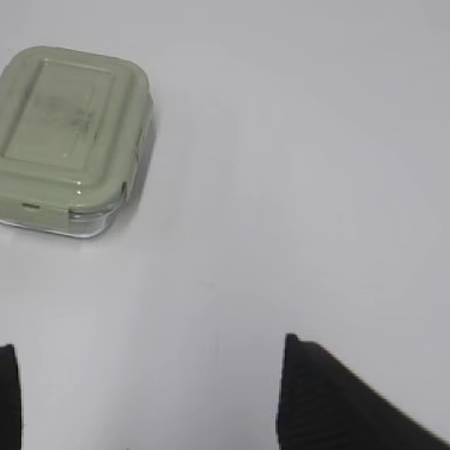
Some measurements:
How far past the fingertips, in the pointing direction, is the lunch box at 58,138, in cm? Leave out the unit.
27.9

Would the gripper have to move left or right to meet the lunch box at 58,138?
left

